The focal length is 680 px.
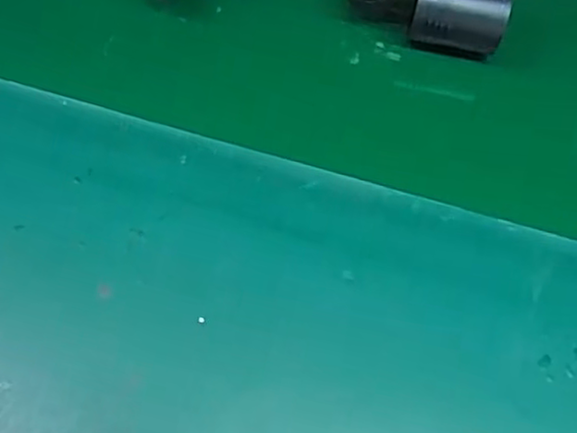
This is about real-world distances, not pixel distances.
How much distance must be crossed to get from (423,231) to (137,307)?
0.629ft

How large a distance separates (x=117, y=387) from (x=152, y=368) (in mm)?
22

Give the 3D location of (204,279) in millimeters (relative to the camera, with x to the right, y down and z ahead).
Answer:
(-54, 40, 433)

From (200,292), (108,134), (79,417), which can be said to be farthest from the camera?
(108,134)

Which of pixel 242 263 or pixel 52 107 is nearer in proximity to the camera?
pixel 242 263

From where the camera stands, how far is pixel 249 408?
403mm

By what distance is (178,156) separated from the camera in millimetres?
473

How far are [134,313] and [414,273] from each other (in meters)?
0.178

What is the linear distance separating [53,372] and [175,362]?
72mm

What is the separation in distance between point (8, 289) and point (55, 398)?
0.254 feet

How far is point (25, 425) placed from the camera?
0.388 m

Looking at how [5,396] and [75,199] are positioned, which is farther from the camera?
[75,199]

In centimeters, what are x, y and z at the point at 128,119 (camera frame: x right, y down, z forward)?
(-11.4, -6.9, 47.7)

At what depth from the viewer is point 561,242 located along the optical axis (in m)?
0.465

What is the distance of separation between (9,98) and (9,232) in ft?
0.356

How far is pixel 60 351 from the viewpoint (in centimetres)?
40.6

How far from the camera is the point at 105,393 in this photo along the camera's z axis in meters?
0.395

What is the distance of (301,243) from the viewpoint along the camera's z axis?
17.67 inches

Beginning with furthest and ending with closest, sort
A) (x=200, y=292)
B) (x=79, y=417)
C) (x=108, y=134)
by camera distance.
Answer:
(x=108, y=134) > (x=200, y=292) > (x=79, y=417)

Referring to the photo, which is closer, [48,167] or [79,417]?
[79,417]

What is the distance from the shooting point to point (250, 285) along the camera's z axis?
17.05 inches

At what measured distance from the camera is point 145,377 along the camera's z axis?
401mm

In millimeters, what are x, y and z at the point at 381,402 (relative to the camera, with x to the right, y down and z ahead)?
(53, 108, 410)
